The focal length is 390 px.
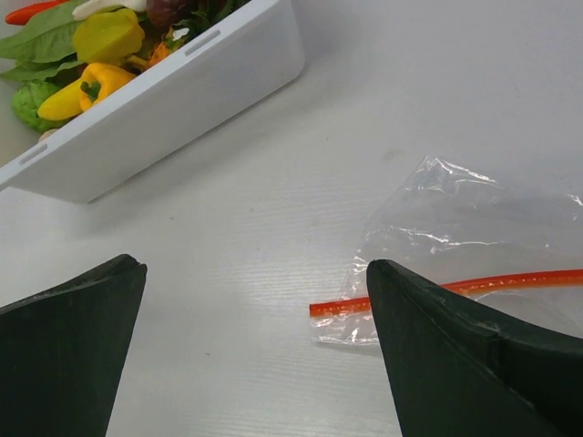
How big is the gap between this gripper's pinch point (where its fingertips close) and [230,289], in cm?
29.3

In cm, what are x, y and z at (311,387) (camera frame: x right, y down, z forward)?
(1.8, 16.1, 37.6)

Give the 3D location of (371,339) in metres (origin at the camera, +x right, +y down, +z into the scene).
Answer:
(0.073, 0.112, 0.372)

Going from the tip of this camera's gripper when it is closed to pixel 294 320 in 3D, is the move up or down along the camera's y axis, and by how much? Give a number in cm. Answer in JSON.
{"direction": "down", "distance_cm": 8.6}

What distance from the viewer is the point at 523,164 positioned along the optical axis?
37.6 centimetres

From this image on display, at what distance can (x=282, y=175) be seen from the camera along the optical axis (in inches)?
17.72

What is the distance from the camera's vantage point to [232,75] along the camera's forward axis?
16.23 inches

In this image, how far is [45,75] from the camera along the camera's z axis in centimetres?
49.9

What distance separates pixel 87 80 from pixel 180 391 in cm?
37.4

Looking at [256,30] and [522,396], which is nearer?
[522,396]

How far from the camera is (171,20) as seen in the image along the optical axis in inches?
16.39

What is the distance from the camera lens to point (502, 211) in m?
0.370

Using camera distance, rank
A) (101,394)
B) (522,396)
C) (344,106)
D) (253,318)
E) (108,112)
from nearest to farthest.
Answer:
(522,396)
(101,394)
(108,112)
(253,318)
(344,106)

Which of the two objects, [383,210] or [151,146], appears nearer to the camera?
[383,210]

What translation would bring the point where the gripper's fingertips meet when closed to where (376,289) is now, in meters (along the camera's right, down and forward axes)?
(0.044, 0.007, -0.008)

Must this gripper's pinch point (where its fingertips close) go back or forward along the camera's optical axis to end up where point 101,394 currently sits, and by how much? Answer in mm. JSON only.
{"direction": "back", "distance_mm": 39}

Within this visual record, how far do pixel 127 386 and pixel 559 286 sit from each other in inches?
17.03

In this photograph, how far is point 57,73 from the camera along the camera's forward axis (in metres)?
0.495

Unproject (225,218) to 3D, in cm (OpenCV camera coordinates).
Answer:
(-7.8, 0.1, 45.7)

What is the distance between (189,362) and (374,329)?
0.202 meters

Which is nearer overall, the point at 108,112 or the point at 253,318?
the point at 108,112

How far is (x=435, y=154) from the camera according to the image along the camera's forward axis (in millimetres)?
404

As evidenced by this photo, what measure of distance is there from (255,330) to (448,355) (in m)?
0.339

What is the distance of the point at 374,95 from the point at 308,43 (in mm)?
119

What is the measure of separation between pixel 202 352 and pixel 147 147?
0.812 feet

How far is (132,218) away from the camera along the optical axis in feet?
1.642

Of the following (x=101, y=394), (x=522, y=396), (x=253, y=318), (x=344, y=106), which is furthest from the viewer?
(x=344, y=106)
